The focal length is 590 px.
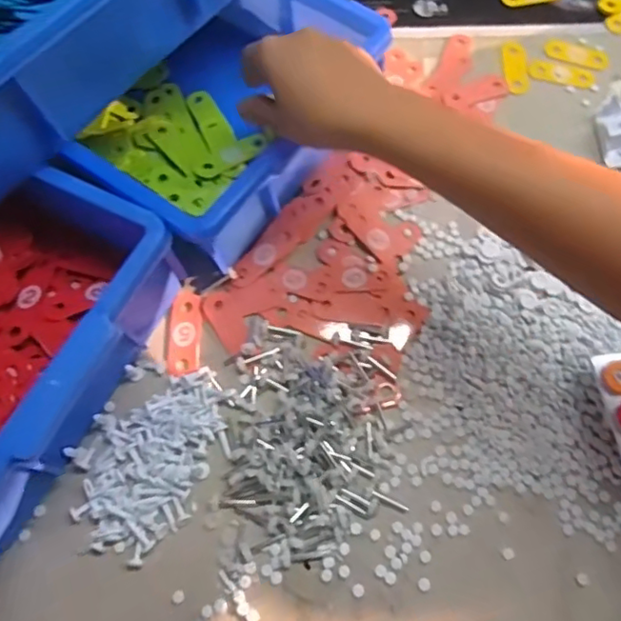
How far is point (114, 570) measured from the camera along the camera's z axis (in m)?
0.429

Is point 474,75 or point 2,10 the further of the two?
point 474,75

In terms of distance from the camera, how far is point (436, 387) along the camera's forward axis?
449mm

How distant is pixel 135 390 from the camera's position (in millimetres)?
472

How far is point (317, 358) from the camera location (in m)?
0.461

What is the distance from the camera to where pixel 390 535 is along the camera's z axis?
419mm

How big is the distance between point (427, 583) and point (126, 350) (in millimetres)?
263

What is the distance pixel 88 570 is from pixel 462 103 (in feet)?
1.558

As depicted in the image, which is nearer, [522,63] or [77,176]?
[77,176]

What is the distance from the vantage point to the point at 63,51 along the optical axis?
0.378 m

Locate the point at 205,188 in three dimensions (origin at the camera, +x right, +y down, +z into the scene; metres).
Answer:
(-0.086, -0.104, 0.496)

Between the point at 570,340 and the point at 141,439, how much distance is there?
1.087 feet

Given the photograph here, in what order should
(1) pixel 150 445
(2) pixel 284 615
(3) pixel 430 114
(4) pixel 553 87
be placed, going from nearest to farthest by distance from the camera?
(3) pixel 430 114, (2) pixel 284 615, (1) pixel 150 445, (4) pixel 553 87

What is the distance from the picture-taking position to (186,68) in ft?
1.914

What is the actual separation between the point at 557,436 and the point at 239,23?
472mm

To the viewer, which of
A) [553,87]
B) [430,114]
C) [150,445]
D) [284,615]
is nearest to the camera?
[430,114]

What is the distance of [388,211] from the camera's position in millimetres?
504

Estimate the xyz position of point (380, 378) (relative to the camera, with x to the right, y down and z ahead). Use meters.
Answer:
(0.055, 0.050, 0.452)

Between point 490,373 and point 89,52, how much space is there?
1.190ft

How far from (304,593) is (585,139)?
44.1 cm

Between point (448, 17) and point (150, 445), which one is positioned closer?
point (150, 445)

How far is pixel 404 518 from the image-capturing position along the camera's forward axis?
421 millimetres

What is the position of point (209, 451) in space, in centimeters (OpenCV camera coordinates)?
(-7.1, 9.9, 45.0)
